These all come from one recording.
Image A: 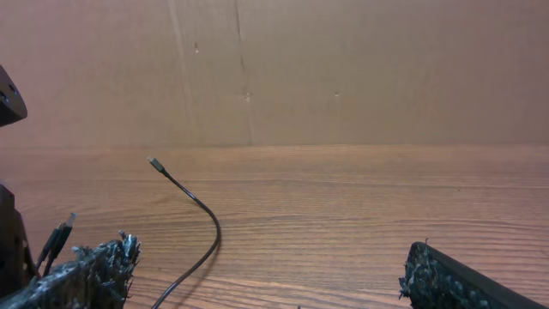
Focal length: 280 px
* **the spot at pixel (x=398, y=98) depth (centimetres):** 56.2
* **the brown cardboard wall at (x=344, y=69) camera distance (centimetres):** 55.9
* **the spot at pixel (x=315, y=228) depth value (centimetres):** 38.0
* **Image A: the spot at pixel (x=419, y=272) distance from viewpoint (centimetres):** 8.7
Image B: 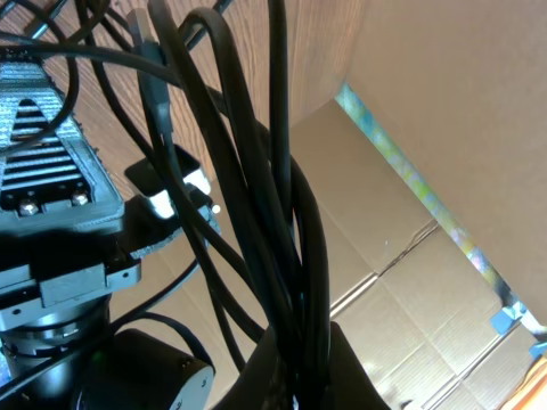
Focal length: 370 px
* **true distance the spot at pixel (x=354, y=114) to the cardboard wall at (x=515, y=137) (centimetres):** 47.8
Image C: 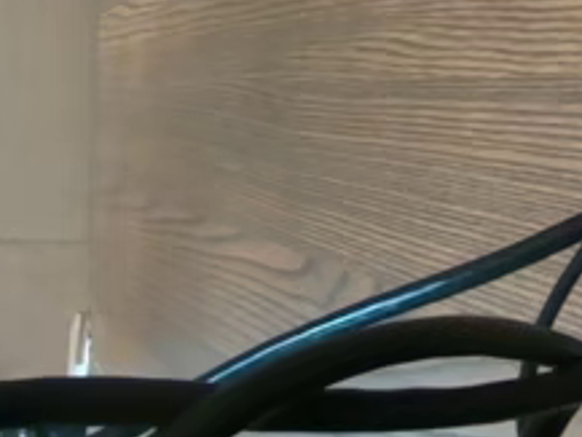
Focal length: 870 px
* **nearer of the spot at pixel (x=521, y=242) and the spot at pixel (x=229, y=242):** spot at pixel (x=521, y=242)
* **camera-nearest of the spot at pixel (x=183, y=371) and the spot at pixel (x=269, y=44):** spot at pixel (x=269, y=44)
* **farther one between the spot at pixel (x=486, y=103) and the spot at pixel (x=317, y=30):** spot at pixel (x=317, y=30)
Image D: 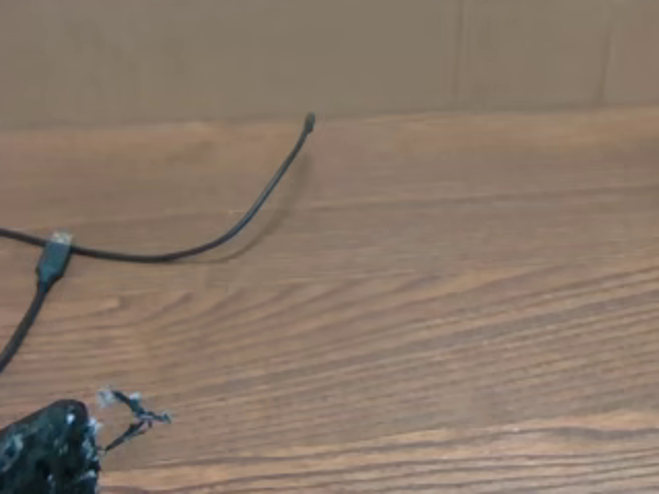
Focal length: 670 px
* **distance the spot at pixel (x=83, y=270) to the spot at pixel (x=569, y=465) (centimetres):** 30.2
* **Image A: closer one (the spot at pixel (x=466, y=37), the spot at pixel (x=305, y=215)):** spot at pixel (x=305, y=215)
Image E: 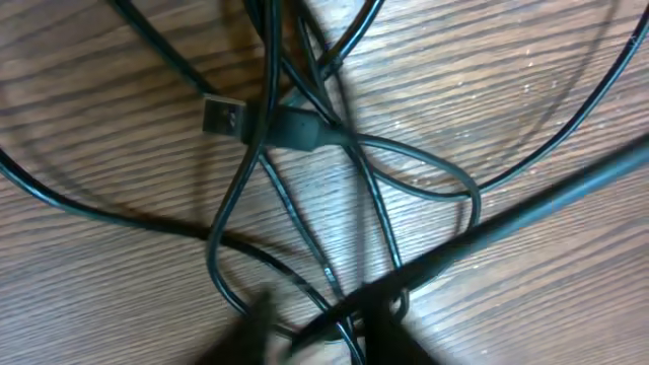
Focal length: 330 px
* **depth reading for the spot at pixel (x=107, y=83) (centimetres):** 11.9
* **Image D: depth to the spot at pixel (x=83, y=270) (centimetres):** 43.3
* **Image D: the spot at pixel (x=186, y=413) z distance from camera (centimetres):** 33.1
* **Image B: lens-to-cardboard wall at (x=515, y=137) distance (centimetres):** 55.9
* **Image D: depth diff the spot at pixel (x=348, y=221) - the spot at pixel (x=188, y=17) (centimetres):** -10.5
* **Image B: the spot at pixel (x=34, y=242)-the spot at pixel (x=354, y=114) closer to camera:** spot at pixel (x=34, y=242)
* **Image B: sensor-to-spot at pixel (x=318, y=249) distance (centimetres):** 8.6
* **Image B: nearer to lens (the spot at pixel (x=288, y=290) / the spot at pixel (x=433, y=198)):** spot at pixel (x=288, y=290)
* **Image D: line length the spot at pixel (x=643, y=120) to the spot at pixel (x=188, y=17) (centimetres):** 41.9
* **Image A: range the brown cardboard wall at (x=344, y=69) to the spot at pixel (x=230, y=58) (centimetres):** 23.8
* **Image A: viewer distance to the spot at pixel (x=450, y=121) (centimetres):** 56.4
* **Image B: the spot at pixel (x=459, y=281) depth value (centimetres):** 88.5
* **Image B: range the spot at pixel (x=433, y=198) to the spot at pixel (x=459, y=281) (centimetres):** 21.9
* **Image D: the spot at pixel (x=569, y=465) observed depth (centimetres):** 28.8
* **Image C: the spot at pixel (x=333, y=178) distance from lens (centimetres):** 43.2
